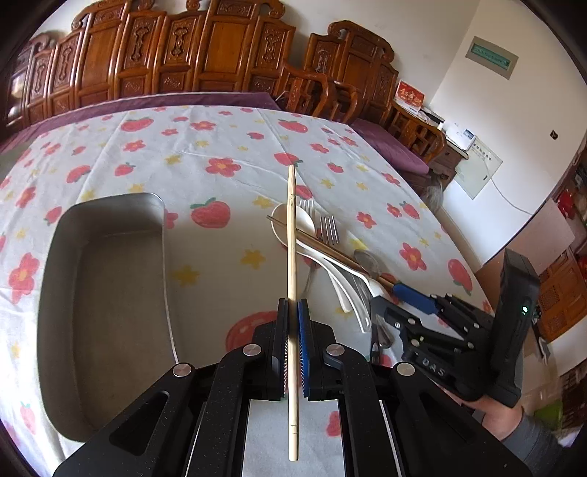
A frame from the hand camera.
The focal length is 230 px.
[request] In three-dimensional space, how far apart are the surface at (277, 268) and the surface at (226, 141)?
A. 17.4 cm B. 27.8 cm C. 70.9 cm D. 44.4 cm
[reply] B
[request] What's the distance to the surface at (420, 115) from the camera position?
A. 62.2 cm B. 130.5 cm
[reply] B
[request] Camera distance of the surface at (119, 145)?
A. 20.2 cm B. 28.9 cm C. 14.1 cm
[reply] B
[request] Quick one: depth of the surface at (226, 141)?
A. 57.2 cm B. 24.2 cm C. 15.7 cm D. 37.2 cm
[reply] D
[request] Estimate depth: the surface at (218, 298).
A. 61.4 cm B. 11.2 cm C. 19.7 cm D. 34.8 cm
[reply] C
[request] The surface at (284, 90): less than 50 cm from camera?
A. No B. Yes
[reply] A
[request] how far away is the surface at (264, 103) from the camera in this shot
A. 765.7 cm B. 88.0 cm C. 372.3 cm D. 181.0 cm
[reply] B
